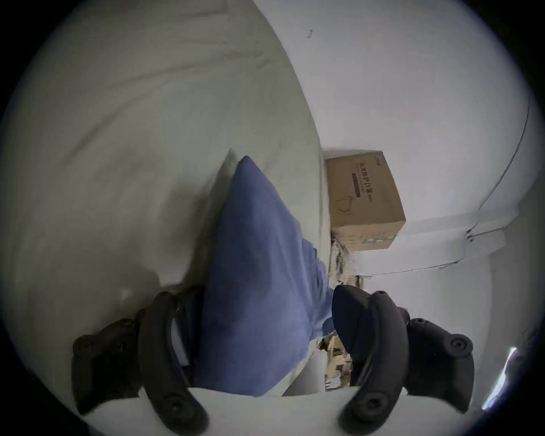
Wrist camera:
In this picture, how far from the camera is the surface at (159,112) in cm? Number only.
6.6
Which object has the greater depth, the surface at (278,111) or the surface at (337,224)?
surface at (337,224)
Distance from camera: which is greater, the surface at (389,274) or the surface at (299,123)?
surface at (389,274)
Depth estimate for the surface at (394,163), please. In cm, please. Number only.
107.1
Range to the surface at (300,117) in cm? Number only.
46.5
